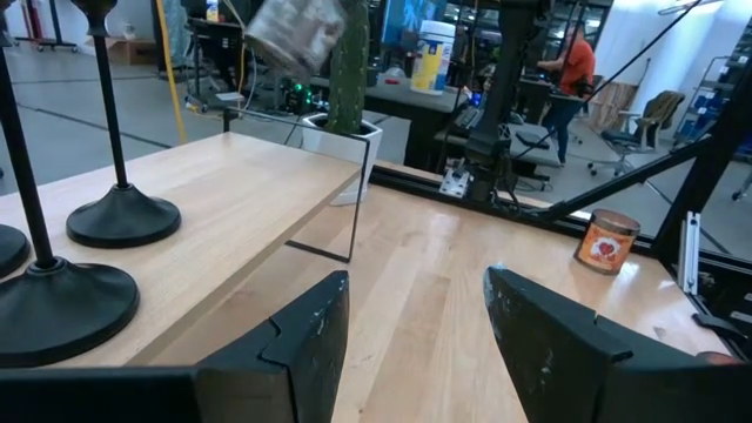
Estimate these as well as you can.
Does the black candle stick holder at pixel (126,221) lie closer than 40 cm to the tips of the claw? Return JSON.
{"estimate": true}
